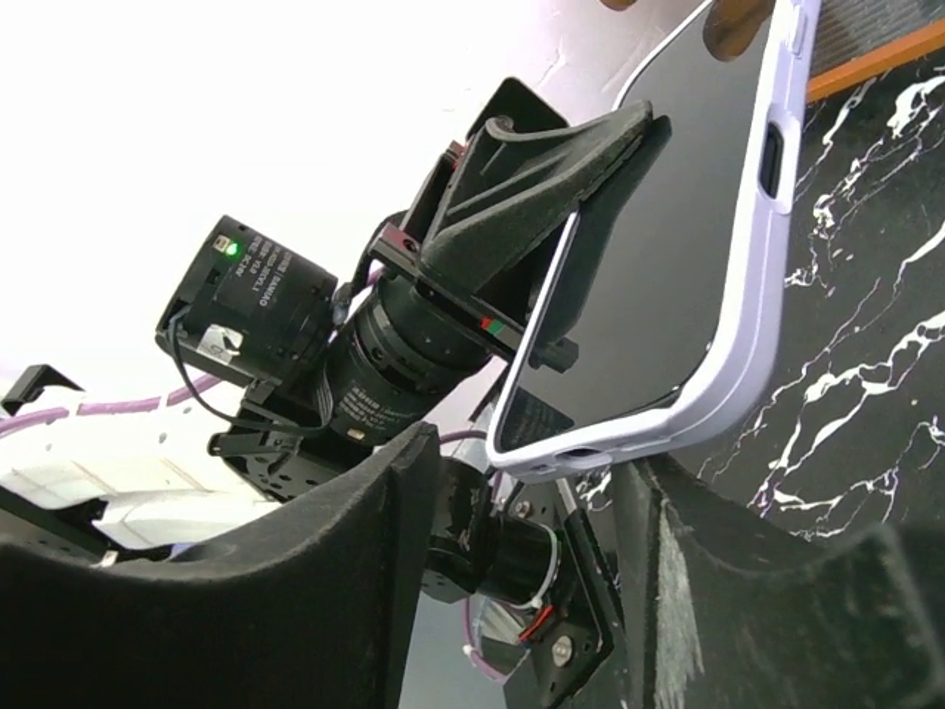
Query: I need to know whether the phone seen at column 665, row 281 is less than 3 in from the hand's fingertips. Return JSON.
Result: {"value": true}
